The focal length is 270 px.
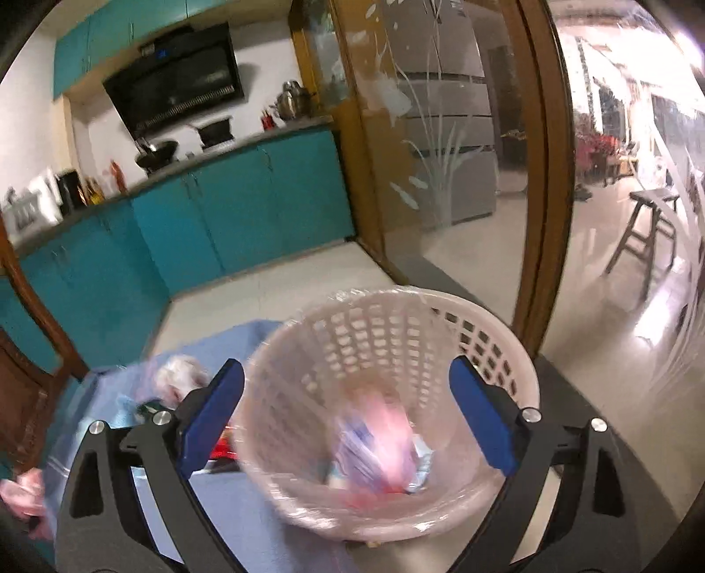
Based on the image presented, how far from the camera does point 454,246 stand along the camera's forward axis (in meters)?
0.698

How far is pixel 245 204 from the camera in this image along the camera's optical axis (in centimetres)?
141.1

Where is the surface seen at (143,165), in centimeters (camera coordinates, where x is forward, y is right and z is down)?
(120.9, -128.9, -75.6)

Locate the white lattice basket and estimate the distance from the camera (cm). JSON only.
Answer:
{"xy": [441, 326], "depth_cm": 31.5}

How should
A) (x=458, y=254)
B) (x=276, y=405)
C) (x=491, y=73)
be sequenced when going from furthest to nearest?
(x=458, y=254) → (x=491, y=73) → (x=276, y=405)

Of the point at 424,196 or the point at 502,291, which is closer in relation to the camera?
the point at 502,291

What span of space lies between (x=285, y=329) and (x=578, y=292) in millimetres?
481

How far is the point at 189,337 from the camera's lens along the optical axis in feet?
3.866

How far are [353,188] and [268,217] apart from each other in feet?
1.684

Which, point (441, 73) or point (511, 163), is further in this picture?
point (441, 73)

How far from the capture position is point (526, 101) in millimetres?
282

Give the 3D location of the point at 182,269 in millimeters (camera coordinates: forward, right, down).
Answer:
(1451, -1029, -106)

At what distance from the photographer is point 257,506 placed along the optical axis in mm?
175

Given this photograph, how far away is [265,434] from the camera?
0.221 meters

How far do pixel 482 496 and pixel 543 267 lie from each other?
0.420m

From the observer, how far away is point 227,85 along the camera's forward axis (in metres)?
1.328

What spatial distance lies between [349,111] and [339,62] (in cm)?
31.3

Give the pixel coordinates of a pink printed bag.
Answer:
(384,445)

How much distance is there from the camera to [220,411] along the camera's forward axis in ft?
0.272
